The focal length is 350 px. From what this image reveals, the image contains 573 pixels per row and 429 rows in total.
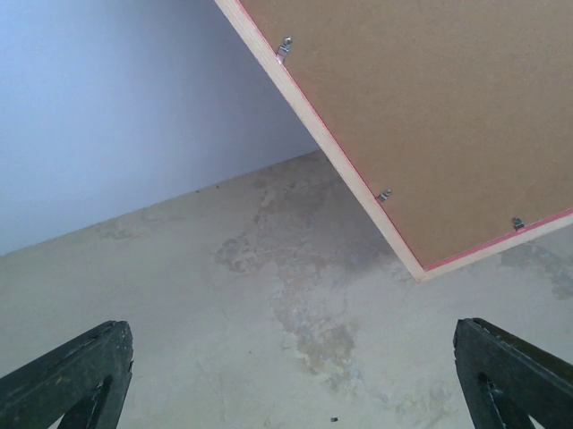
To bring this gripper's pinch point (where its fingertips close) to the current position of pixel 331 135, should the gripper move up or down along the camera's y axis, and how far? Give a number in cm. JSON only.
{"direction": "up", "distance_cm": 11.2}

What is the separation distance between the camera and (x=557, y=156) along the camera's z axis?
33.5cm

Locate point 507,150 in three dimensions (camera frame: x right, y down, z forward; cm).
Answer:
(21.2, -6.3, 33.6)

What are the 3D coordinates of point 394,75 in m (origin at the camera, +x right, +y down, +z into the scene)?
(0.094, -0.124, 0.307)

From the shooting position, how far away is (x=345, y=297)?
0.528 meters

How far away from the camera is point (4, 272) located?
0.536 metres

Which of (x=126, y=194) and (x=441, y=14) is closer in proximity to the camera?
(x=441, y=14)

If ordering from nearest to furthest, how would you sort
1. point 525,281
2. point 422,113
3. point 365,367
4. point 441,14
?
point 441,14, point 422,113, point 365,367, point 525,281

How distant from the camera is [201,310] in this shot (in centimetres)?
50.4

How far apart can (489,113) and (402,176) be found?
0.095m

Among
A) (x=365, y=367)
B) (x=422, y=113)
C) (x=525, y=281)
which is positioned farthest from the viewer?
(x=525, y=281)

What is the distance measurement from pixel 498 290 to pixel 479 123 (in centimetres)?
33.7

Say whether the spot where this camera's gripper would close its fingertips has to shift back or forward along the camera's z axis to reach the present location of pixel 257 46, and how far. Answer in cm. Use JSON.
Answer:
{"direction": "forward", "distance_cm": 19.8}

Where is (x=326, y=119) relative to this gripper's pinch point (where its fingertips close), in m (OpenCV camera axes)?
(0.035, -0.125, 0.237)

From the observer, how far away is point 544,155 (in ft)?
1.101

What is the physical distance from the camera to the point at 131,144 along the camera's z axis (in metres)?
0.552

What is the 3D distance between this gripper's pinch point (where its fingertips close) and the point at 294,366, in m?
0.393

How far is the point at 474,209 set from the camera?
371mm

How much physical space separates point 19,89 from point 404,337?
1.956 ft

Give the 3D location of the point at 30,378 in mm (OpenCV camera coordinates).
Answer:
(-46, 29, 62)

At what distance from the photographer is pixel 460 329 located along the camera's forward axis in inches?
3.60

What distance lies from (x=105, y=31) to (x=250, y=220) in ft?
1.149

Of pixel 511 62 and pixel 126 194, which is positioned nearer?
pixel 511 62

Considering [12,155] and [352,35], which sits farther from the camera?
[12,155]

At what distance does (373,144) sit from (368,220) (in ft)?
1.039

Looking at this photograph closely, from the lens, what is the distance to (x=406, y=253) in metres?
0.400

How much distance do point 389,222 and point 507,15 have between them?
8.24 inches
